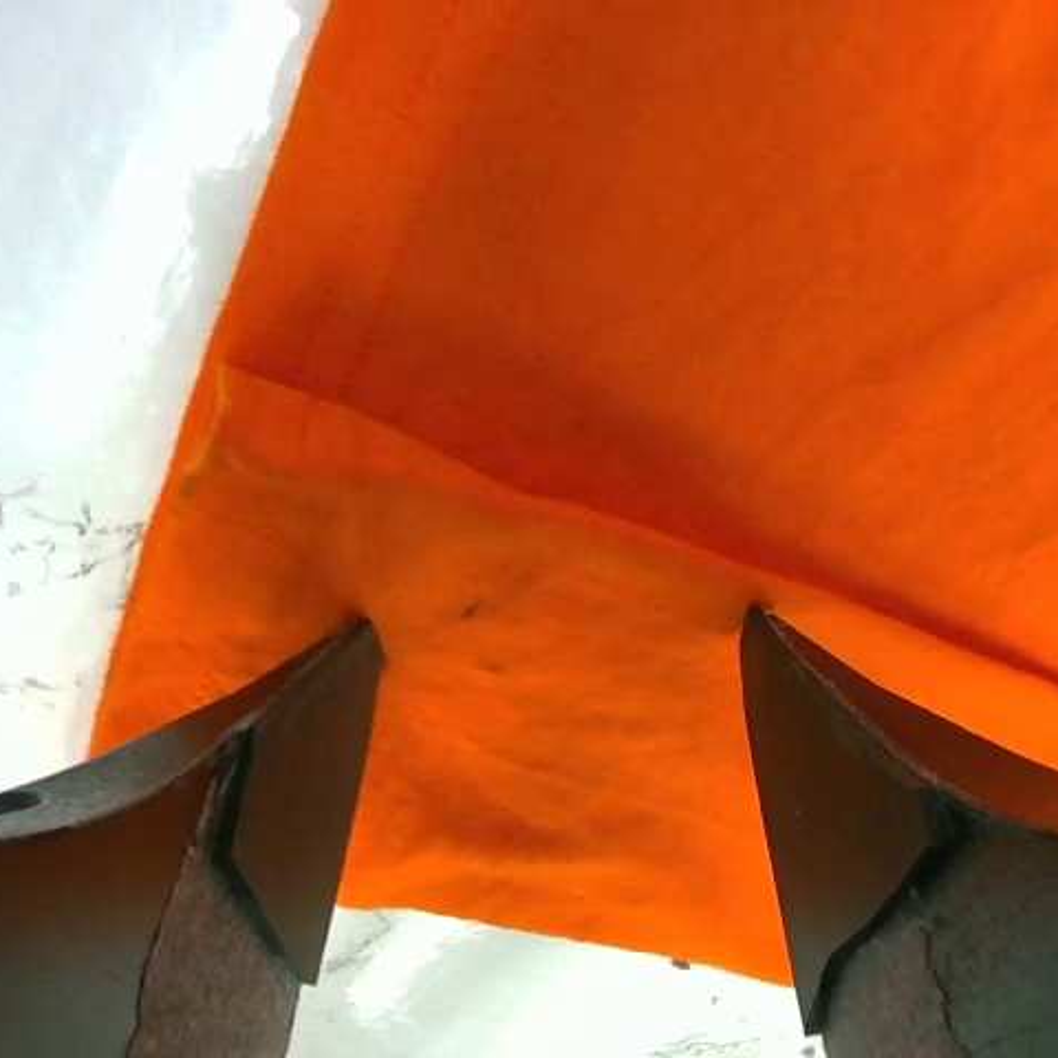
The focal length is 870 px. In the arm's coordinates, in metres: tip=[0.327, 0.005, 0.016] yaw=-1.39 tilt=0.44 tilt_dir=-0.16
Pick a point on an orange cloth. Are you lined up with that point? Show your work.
Orange cloth: pixel (644, 318)
Going straight down, the gripper lands at: (548, 629)
Gap right in the picture ≈ 0.015 m
Gap up in the picture ≈ 0.054 m
Picture right, in the arm's axes = (cos(yaw), sin(yaw)) = (cos(-1.39), sin(-1.39)) = (0.180, -0.984)
Picture up, in the arm's axes = (-sin(yaw), cos(yaw)) = (0.984, 0.180)
Move = gap right · picture right + gap up · picture up = 0.015 · (0.180, -0.984) + 0.054 · (0.984, 0.180) = (0.056, -0.005) m
Target = tip + move = (0.327, 0.005) + (0.056, -0.005) = (0.383, 0.000) m
Length of the move = √(0.056² + (-0.005)²) = 0.056 m
Lined up (within 0.02 m)? 0.056 ≥ 0.02, so no
